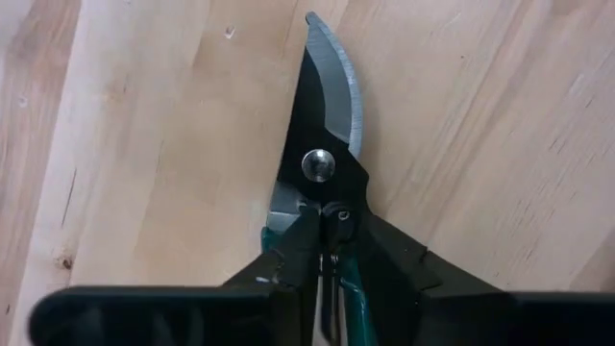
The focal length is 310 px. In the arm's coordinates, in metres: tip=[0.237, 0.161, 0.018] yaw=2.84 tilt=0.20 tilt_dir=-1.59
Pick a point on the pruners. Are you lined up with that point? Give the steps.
Pruners: pixel (322, 168)
Where the gripper would land: (338, 229)
Gap right in the picture ≈ -0.006 m
Gap up in the picture ≈ 0.021 m
Picture right, in the arm's axes = (cos(yaw), sin(yaw)) = (cos(2.84), sin(2.84)) = (-0.955, 0.297)
Picture up, in the arm's axes = (-sin(yaw), cos(yaw)) = (-0.297, -0.955)
Move = gap right * picture right + gap up * picture up = -0.006 * (-0.955, 0.297) + 0.021 * (-0.297, -0.955) = (-0.001, -0.022) m
Target = tip + move = (0.237, 0.161) + (-0.001, -0.022) = (0.236, 0.139) m
Distance to move = sqrt((-0.001)^2 + (-0.022)^2) = 0.022 m
Lined up (within 0.02 m)? 0.022 >= 0.02, so no
